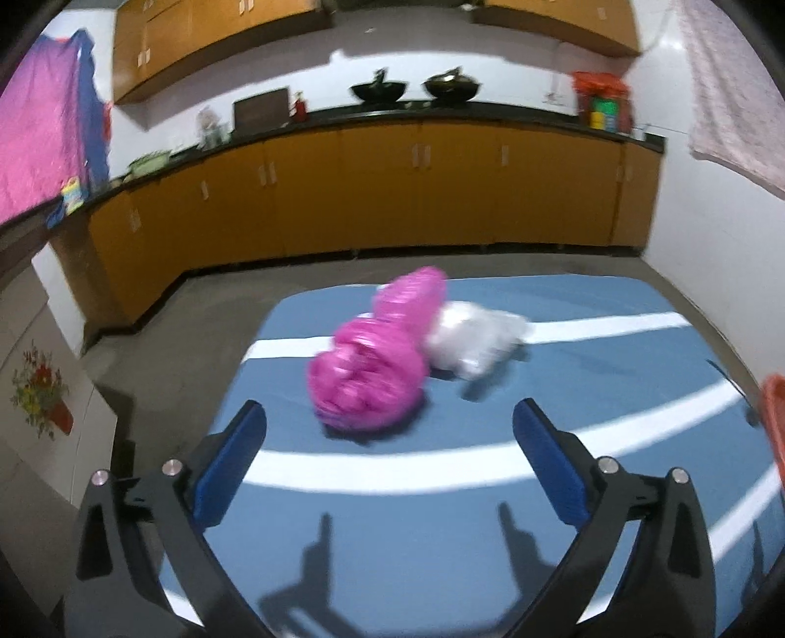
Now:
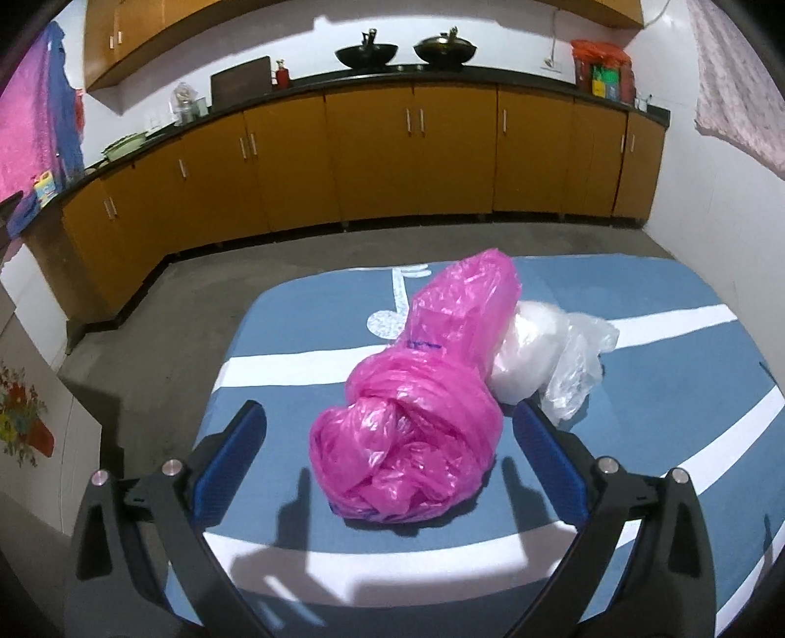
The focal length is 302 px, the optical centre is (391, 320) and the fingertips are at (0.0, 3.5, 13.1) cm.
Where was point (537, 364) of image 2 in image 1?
[458, 340]
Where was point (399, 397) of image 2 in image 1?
[356, 340]
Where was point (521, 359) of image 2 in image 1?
[447, 335]
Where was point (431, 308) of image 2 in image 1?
[386, 300]
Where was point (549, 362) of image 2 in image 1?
[467, 339]
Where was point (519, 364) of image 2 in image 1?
[445, 338]
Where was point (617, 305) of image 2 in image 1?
[557, 312]
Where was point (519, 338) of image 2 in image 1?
[446, 322]
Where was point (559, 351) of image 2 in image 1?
[476, 332]
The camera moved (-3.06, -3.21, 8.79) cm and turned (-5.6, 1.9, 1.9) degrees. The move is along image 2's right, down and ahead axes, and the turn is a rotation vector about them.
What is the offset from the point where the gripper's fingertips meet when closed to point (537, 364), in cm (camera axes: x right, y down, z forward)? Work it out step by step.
In image 1: (458, 340)
Lens distortion: too large to triangulate
Depth ≈ 13.8 cm
Right of the camera ≈ 7.3 cm
Down from the camera ≈ 2.2 cm
From the fingertips = (right, down, depth) - fingertips = (7.3, 2.2, 13.8) - (0.0, 3.5, 13.1) = (7.3, -1.3, 0.7) cm
Would closing now pinch that exact spot? no
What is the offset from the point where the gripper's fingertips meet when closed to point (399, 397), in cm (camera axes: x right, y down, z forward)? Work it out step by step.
In image 1: (356, 340)
Lens distortion: small
Without the rotation = (356, 340) rotated by (5.6, -1.9, -1.9) degrees = (346, 312)
Shift in y = 312 - 397 = -85 px
Pixels from centre = 312 - 320 = -8 px
Depth = (focal length × move down - pixels from centre × move ahead) / shift = (302 × (-3.21) - (-8) × 8.79) / (-85) = (-969.42 - (-70.32)) / (-85) = -899.1 / (-85) = 10.6 cm
Right of the camera = (x - centre x) × depth / focal length = (399 - 391) × 10.6 / 302 = 0.3 cm
Down from the camera = (y - centre y) × depth / focal length = (397 - 320) × 10.6 / 302 = 2.7 cm
From the fingertips = (right, down, depth) - fingertips = (0.3, 2.7, 10.6) - (0.0, 3.5, 13.1) = (0.3, -0.8, -2.5) cm
Would closing now pinch that exact spot? maybe
